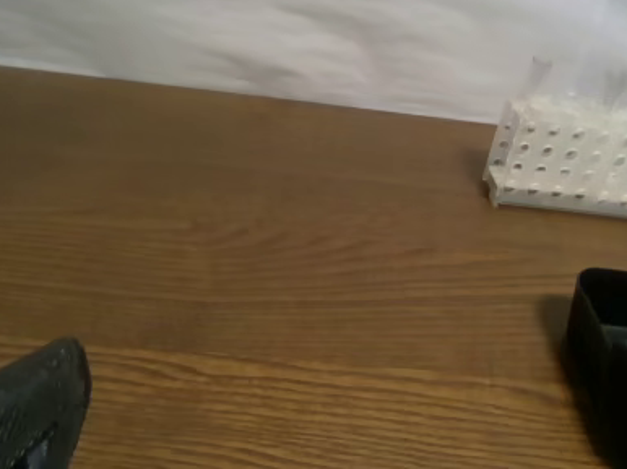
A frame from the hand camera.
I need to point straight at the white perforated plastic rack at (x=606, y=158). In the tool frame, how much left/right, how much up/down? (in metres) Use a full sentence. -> Move the gripper 0.222 metres to the right and 0.114 metres down.
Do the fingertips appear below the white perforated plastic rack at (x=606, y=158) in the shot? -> Yes.
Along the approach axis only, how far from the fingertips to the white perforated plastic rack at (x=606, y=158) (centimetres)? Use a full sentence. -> To be level with the white perforated plastic rack at (x=606, y=158), the gripper must still advance 35.6 centimetres.
